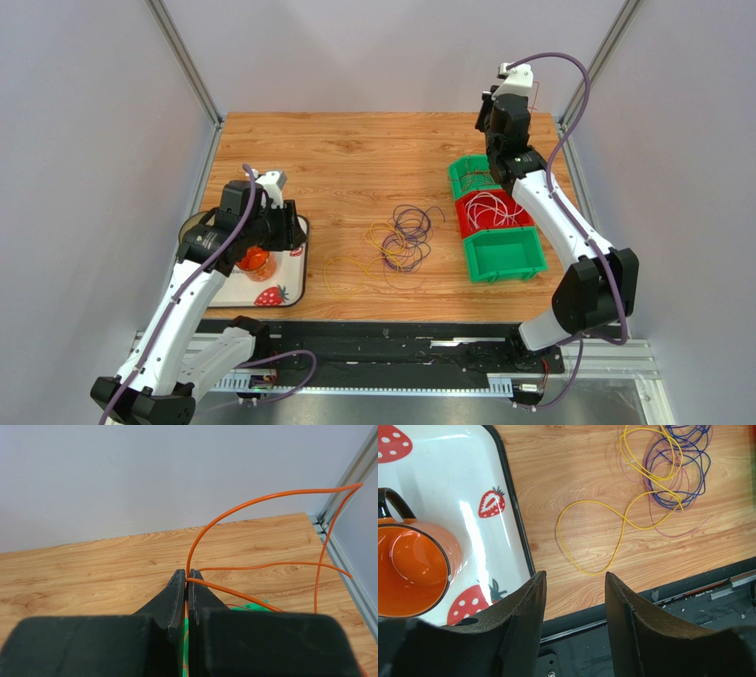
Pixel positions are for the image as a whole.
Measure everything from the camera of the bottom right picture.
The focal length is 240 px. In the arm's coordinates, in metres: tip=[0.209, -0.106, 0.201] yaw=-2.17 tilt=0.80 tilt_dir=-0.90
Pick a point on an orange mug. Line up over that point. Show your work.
Orange mug: pixel (393, 569)
Going straight down, the gripper lands at: (536, 545)
Error right in the image ~ -0.168 m
Error up in the image ~ -0.023 m
Image right, in the arm's axes = (cos(yaw), sin(yaw)) = (cos(-2.17), sin(-2.17)) = (-0.564, -0.826)
Image up, in the arm's axes = (-sin(yaw), cos(yaw)) = (0.826, -0.564)
Move = error right * image right + error up * image up = -0.168 * (-0.564, -0.826) + (-0.023) * (0.826, -0.564) = (0.076, 0.152) m
Goal = tip + move = (0.209, -0.106) + (0.076, 0.152) = (0.285, 0.046) m
Distance to move = sqrt(0.076**2 + 0.152**2) = 0.170 m
Lined up already (within 0.02 m)? 0.170 >= 0.02, so no
